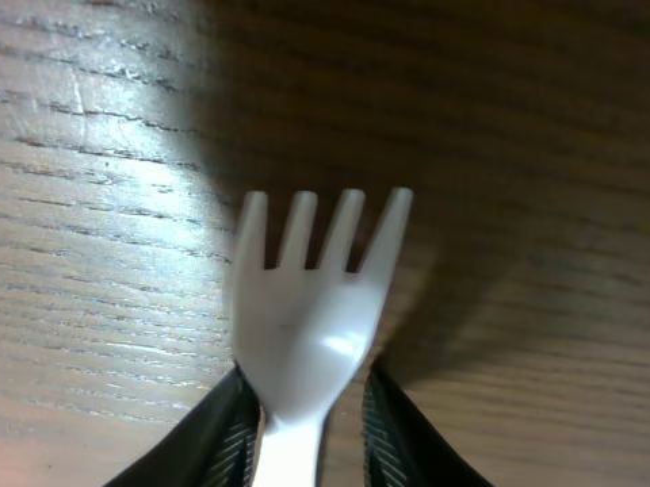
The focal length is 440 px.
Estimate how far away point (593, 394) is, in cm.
10.0
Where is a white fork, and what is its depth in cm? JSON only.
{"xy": [304, 311], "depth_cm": 7.7}
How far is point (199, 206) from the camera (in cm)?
6.7
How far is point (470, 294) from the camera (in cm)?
7.8
